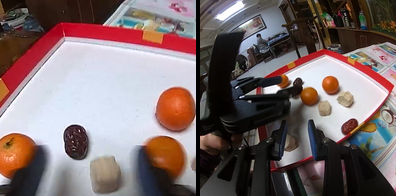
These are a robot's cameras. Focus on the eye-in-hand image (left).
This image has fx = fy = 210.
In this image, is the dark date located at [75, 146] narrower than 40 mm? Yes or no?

yes

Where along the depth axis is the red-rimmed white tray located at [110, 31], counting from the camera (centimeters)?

about 25.6 cm

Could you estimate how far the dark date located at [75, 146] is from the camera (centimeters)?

about 14.8 cm

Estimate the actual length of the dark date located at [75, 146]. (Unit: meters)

about 0.027 m

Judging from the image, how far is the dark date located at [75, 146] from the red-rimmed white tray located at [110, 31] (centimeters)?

about 16.3 cm

